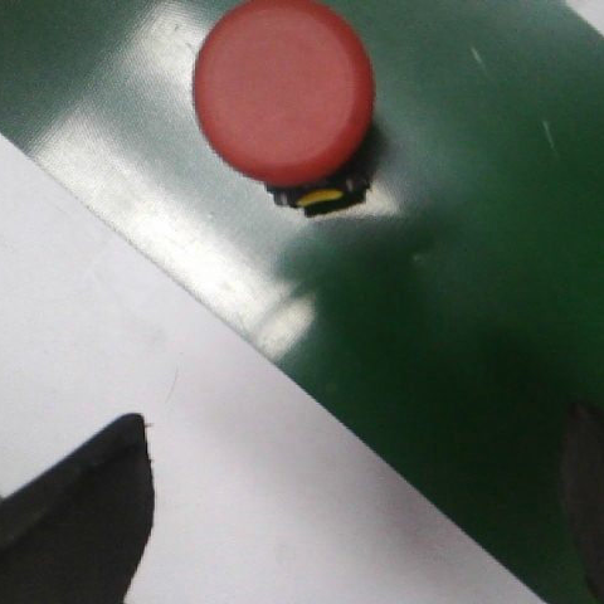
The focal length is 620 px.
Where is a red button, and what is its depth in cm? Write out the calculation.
Position in the image: (285, 88)
Edge pixels: (194, 93), (374, 93)
Apparent size = 374 - 194 = 180 px
True size ≈ 3.3 cm
Distance = focal length * true size / apparent size = 620 * 3.3 / 180 = 11.4 cm
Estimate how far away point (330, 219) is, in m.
0.20
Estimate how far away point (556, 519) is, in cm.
21.0
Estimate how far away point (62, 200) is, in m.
0.28
